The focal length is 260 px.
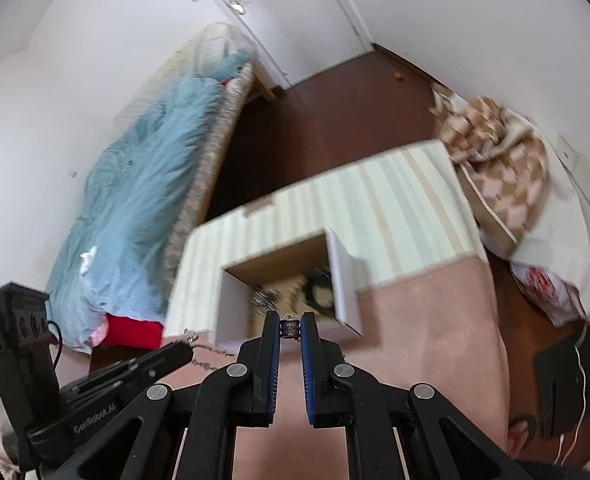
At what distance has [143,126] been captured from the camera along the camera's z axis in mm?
1604

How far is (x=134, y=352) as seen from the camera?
1.181m

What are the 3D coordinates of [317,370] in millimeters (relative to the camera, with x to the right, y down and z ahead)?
(7, 41, 75)

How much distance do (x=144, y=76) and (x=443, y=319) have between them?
2725 mm

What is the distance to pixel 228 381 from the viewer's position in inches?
2.66

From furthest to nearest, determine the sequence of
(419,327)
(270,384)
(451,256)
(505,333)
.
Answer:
(505,333) > (451,256) > (419,327) > (270,384)

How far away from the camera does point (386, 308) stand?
294 millimetres

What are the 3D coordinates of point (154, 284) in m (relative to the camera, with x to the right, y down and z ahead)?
(-0.336, 0.103, 0.550)

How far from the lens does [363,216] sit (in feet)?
1.262

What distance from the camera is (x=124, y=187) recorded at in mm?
945

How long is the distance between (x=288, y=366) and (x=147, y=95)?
258.6cm

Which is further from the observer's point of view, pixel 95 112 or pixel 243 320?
pixel 95 112

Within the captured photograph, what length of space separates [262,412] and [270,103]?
2.431 m

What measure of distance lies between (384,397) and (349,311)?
0.678 feet

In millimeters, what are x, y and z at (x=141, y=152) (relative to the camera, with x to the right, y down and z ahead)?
(-1028, -603, 1472)

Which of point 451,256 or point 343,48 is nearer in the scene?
point 451,256

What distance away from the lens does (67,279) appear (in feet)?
3.122

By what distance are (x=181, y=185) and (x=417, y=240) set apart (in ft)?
2.228

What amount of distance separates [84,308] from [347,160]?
1.185 m

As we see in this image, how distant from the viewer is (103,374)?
154 millimetres

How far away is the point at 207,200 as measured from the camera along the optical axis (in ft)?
2.913

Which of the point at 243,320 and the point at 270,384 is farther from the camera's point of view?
the point at 243,320

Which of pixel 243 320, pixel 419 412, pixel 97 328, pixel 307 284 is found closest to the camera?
pixel 419 412
